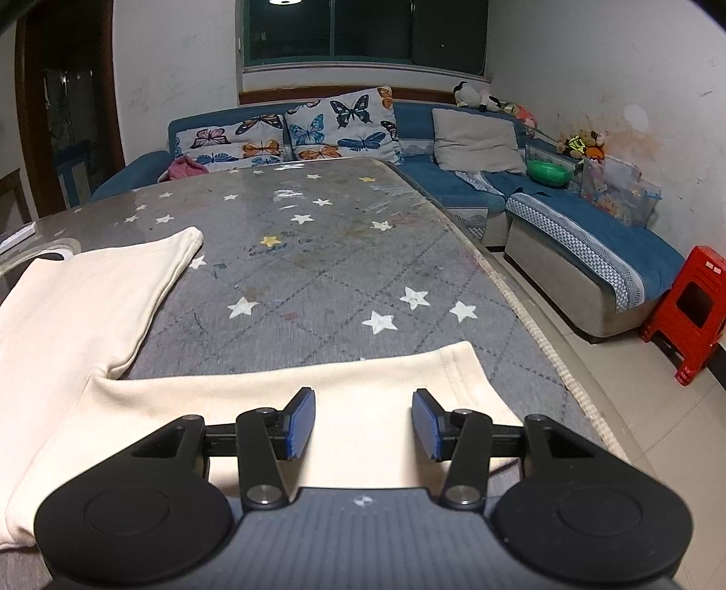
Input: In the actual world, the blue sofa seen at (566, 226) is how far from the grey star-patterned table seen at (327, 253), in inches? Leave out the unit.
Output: 50.7
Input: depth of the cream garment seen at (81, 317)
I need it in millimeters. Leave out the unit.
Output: 214
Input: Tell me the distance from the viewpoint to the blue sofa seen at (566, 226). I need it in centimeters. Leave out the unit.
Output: 118.6
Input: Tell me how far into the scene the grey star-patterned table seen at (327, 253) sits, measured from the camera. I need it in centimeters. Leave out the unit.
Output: 30.0
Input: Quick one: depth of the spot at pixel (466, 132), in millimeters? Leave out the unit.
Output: 1788
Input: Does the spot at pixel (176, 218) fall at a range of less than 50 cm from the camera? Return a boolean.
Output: true
